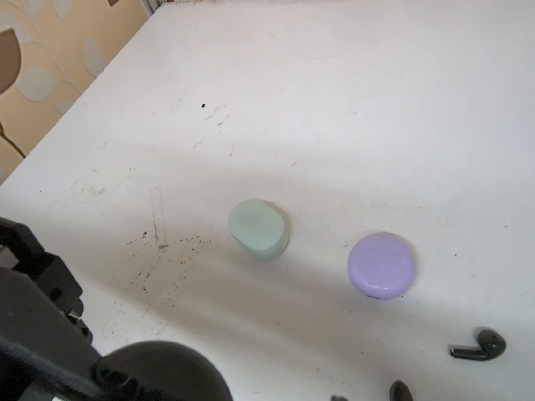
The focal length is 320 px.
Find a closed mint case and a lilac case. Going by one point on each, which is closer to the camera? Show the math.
Closed mint case: at (258, 235), depth ~ 27.5 cm
Lilac case: at (381, 267), depth ~ 23.7 cm
Compare the depths: 23.7 < 27.5
Answer: lilac case
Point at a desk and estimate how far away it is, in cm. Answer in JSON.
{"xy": [439, 110], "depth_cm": 31.7}
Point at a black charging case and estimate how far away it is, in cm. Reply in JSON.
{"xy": [166, 383], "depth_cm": 9.2}
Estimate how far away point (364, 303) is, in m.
0.25
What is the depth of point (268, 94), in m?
0.41
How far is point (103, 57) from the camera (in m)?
0.63
